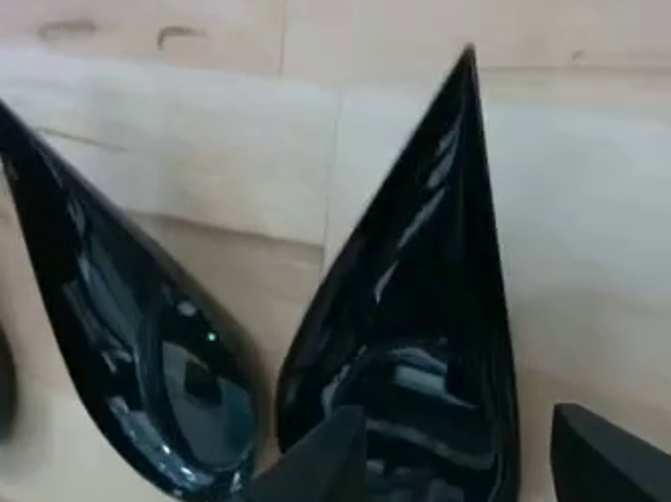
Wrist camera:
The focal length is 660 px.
The lateral offset of the pointed plate at <154, 345> from the gripper fingertips is 66mm to the left.
To point right at the glossy black teardrop plate at <404, 349>, I need to shift 12mm to the left and 14mm up.
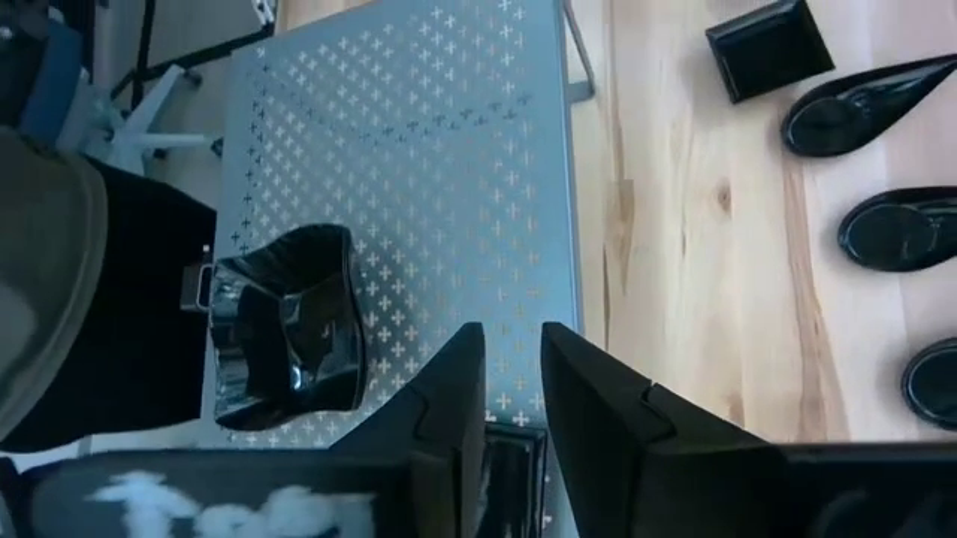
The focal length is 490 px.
The lateral offset of the small black square plate at <769, 50> from the gripper fingertips is 190mm to the right.
To point right at the black dish at <842, 114>, I need to shift 223mm to the right and 38mm up.
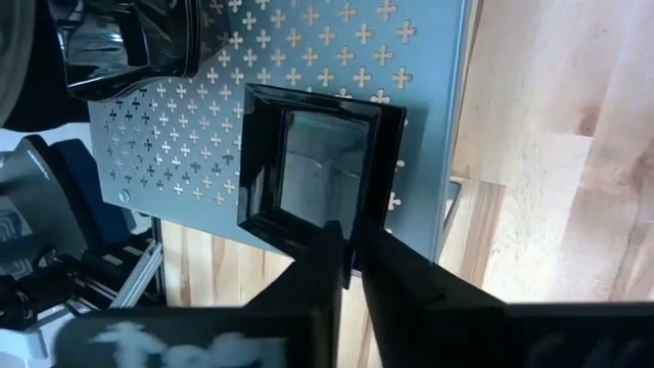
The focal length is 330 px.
The lateral offset of the small black square plate at <321, 146> from the gripper fingertips is 12mm to the left.
